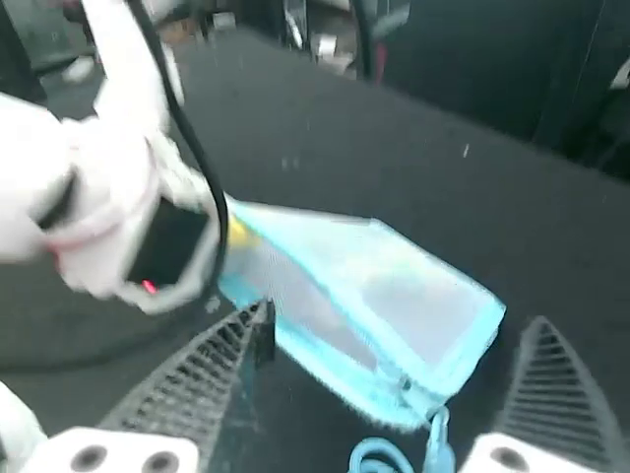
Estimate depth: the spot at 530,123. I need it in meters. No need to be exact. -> 0.68
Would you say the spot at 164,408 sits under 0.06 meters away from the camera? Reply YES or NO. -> NO
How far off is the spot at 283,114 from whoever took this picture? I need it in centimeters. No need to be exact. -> 49
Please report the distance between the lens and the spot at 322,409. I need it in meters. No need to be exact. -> 0.28
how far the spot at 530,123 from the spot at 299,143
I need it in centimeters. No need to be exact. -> 42
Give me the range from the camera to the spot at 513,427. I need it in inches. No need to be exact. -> 3
